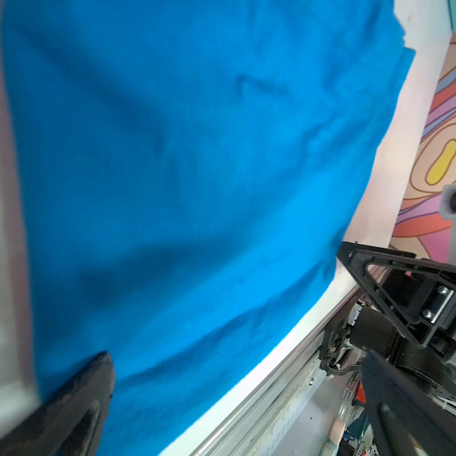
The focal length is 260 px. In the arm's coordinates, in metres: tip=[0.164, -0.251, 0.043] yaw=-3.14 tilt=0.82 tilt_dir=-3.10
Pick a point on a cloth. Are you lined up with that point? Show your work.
Cloth: at (185, 178)
Where the gripper would land if lowered straight down: (177, 321)
Offset right in the picture ≈ 0.004 m
Offset up in the picture ≈ 0.063 m
Picture right, in the arm's axes = (cos(yaw), sin(yaw)) = (cos(-3.14), sin(-3.14)) = (-1.000, -0.002)
Picture up, in the arm's axes = (-sin(yaw), cos(yaw)) = (0.002, -1.000)
Move = offset right × picture right + offset up × picture up = 0.004 × (-1.000, -0.002) + 0.063 × (0.002, -1.000) = (-0.004, -0.063) m
New position = tip + move = (0.164, -0.251) + (-0.004, -0.063) = (0.160, -0.314) m
Length of the move = √((-0.004)² + (-0.063)²) = 0.063 m
Lined up (within 0.02 m)? 0.063 ≥ 0.02, so no
